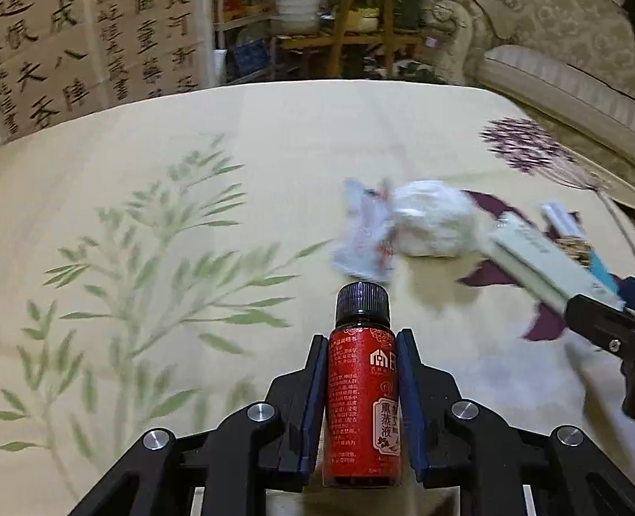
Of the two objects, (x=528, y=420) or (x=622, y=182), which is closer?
(x=528, y=420)

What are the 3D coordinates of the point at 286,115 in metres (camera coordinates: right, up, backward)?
(-0.030, 0.125, -0.292)

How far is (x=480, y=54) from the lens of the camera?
48.29 inches

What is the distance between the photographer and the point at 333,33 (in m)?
0.978

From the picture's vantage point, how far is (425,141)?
0.266 metres

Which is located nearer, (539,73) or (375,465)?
(375,465)

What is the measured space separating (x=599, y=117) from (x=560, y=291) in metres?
1.439

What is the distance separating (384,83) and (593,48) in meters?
1.887

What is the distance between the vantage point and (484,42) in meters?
1.194

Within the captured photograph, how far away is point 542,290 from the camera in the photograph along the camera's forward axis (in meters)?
0.160

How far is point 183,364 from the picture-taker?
0.465 feet

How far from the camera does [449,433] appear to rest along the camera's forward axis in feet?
0.224

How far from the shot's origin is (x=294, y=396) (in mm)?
86

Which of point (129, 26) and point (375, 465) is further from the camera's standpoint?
point (129, 26)

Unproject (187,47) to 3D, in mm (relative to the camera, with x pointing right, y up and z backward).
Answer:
(-376, 573, -790)

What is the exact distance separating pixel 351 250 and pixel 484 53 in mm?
1543

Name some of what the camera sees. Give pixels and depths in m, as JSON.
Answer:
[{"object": "crumpled white tissue", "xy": [431, 218], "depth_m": 0.158}, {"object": "cream flowered tablecloth", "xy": [158, 162], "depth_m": 0.247}, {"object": "small red bottle", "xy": [361, 389], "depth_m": 0.095}, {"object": "red-and-white wrapper", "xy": [366, 241], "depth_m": 0.168}]

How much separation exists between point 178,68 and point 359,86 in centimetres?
72.6
